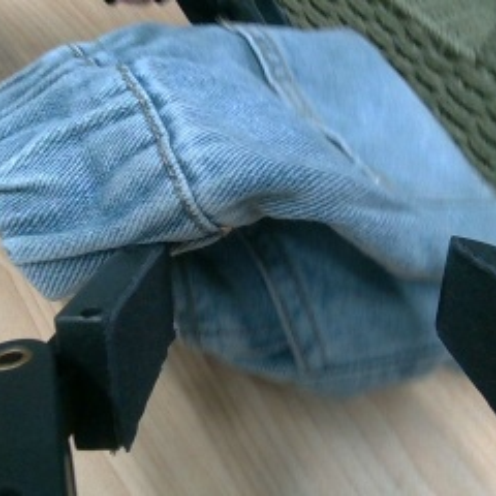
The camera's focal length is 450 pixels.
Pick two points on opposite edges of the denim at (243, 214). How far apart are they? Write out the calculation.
Actual span ≈ 14.2 cm
Endpoints: (104, 38), (378, 385)
Apparent span = √((378 - 104)² + (385 - 38)²) = 442 px
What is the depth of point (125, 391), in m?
0.073
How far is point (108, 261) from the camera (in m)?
0.090
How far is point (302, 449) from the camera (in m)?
0.180
